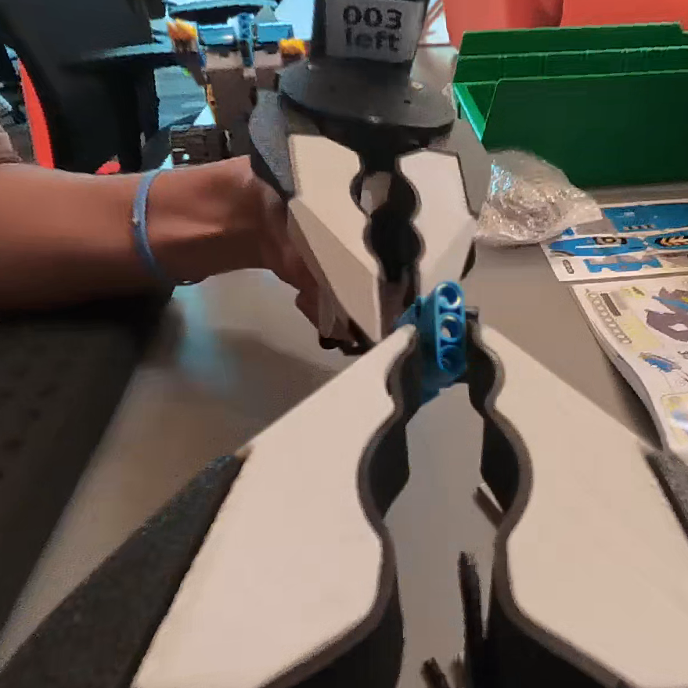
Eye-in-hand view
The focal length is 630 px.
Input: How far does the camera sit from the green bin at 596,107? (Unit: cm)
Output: 53.5 centimeters.
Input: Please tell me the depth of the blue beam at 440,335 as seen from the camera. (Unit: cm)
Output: 14.2 centimeters.
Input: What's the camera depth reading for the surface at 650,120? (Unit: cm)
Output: 54.1 centimeters.
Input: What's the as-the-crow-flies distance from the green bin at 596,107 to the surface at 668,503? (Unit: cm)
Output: 54.0 centimeters.
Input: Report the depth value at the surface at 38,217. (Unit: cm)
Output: 41.2 centimeters.
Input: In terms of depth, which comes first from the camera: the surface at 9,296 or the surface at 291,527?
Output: The surface at 291,527.
